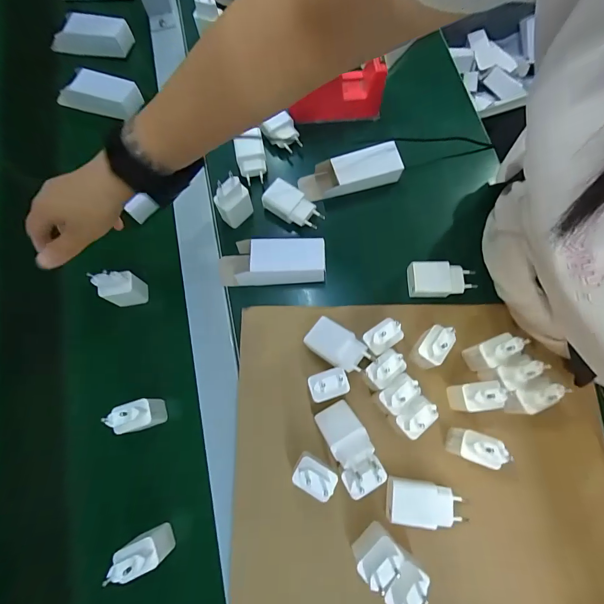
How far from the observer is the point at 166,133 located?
11.54 inches

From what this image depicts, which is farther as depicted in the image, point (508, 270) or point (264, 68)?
point (508, 270)

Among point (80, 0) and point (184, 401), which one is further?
point (80, 0)

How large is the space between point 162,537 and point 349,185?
1.468 feet

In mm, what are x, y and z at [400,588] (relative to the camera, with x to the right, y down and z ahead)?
(84, 242, 289)

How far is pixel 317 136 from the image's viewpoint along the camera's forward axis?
507mm

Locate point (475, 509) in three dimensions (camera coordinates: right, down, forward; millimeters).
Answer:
(180, 215, 354)

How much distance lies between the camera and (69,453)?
16.00 inches

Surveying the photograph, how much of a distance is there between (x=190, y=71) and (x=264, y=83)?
2.22 inches

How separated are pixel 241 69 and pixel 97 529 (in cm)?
46.5

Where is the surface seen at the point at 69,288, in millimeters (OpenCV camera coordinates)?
(-298, -18, 446)

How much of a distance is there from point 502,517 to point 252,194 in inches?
18.59

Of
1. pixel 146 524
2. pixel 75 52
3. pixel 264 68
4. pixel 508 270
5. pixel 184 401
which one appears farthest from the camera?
pixel 75 52

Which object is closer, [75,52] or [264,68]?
[264,68]

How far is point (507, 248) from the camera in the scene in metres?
0.35

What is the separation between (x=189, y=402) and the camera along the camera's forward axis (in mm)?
470

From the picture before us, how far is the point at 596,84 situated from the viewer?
156 mm

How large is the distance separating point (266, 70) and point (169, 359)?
1.211 ft

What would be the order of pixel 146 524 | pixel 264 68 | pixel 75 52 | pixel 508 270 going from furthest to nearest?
pixel 75 52 → pixel 146 524 → pixel 508 270 → pixel 264 68

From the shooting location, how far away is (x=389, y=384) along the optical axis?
349mm

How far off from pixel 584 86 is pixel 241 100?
0.23 m

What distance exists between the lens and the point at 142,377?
46.5cm

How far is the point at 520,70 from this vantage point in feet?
2.82
